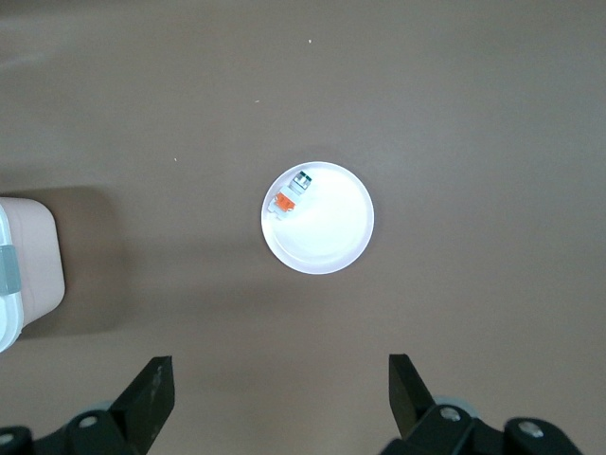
<question>How far from the camera would you say the white plate is?</question>
<answer>61.6cm</answer>
<question>Judging by the image, how wide do you think the white plate is?</question>
<answer>18.5cm</answer>
